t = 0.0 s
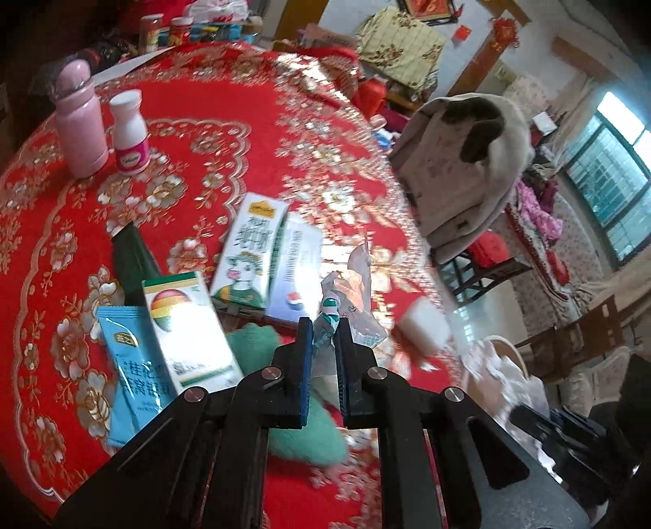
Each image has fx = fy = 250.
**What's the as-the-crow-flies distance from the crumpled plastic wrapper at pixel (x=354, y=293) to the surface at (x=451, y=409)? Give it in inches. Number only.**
3.3

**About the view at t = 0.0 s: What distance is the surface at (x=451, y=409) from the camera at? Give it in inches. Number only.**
2.3

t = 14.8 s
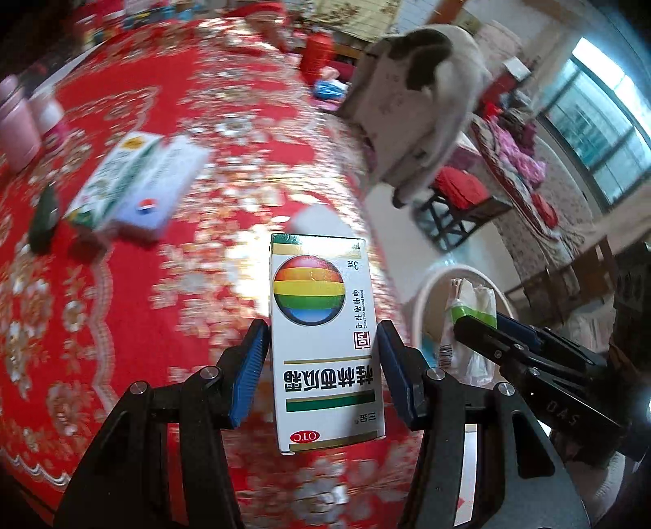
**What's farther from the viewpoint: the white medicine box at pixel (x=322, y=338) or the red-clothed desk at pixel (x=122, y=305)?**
red-clothed desk

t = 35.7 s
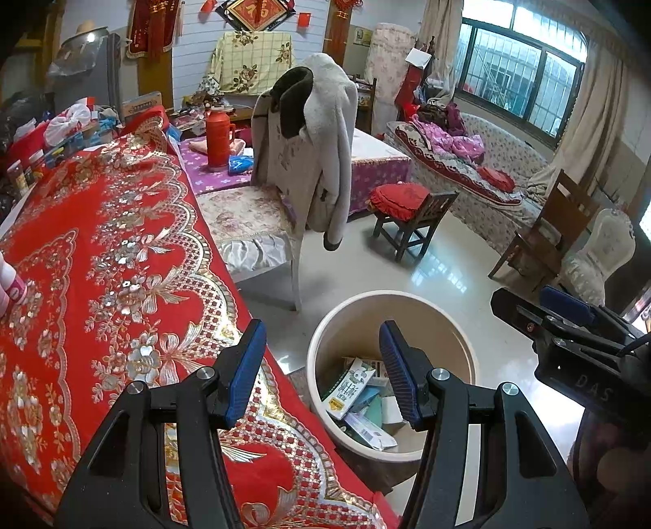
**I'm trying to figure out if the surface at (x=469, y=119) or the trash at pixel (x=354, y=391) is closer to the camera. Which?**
trash at pixel (x=354, y=391)

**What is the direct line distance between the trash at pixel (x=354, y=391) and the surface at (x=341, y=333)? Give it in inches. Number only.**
4.6

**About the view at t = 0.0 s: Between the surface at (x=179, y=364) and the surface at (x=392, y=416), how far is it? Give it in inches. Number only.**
5.5

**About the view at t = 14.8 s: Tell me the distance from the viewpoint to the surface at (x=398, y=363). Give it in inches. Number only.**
3.4

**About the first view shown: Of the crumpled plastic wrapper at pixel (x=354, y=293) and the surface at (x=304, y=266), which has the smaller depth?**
crumpled plastic wrapper at pixel (x=354, y=293)

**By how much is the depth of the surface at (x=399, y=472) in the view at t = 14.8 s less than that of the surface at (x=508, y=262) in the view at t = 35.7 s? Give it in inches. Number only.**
59.7

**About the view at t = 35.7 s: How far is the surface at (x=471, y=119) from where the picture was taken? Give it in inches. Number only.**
81.0

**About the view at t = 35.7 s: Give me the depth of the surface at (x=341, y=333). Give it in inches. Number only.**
16.2

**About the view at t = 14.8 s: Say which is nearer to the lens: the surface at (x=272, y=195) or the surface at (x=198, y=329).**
surface at (x=198, y=329)

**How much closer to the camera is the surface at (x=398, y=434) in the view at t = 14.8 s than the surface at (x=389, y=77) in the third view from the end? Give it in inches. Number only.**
75.7

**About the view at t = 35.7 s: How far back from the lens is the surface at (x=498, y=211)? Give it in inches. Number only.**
63.3

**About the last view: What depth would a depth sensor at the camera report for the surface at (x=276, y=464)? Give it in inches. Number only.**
6.8

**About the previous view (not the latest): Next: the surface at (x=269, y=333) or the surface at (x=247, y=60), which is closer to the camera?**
surface at (x=269, y=333)

